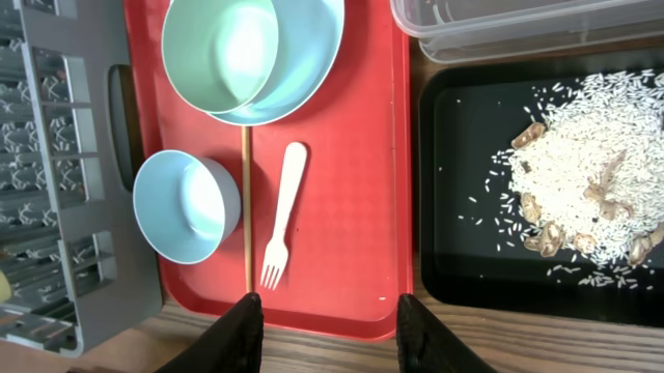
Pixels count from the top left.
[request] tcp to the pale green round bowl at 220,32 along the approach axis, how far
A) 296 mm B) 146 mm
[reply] A) 296 mm
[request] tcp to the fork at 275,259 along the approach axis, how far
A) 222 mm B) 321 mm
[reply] A) 222 mm
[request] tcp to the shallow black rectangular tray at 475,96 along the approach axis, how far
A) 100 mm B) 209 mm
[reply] B) 209 mm
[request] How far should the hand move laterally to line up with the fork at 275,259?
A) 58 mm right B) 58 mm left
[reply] B) 58 mm left
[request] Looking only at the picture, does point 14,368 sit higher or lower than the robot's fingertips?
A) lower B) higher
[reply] A) lower
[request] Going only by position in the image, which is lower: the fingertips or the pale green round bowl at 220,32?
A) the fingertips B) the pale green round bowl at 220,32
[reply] A) the fingertips
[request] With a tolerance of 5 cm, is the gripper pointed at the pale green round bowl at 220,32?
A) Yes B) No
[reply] B) No
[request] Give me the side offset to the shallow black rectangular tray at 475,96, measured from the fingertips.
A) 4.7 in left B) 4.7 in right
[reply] B) 4.7 in right
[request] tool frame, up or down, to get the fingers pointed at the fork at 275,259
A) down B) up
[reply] A) down
